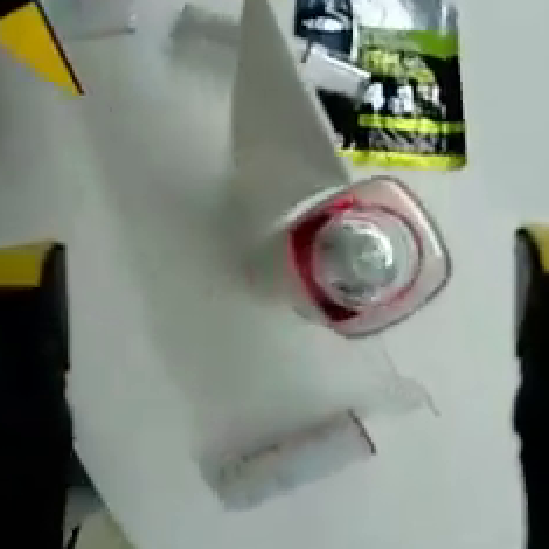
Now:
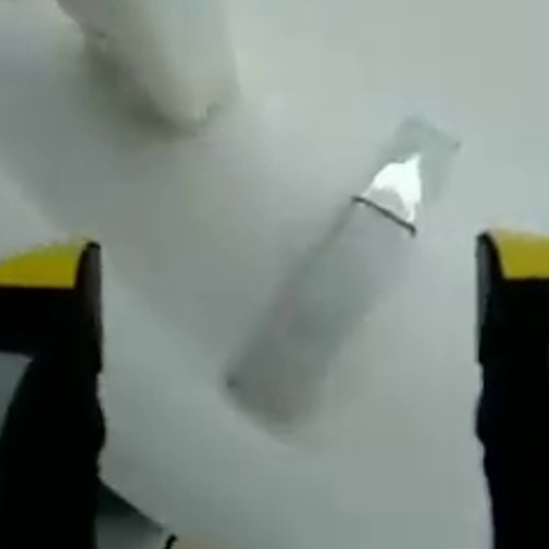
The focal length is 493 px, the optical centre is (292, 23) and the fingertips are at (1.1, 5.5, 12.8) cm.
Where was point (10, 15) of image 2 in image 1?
[175, 99]
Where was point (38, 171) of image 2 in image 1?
[147, 266]
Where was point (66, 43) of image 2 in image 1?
[211, 159]
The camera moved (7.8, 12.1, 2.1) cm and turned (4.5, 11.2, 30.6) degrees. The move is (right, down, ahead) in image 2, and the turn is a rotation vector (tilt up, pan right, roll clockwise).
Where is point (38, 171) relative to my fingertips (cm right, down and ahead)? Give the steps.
In image 1: (147, 266)
Lens distortion: too large to triangulate
Estimated depth ≈ 19.7 cm
Right of the camera ≈ -11.6 cm
Down from the camera ≈ 6.8 cm
Offset = (right, down, depth) - fingertips = (-11.6, 6.8, 19.7) - (1.1, 5.5, 12.8) = (-12.7, 1.3, 6.9) cm
Between the fingers? no
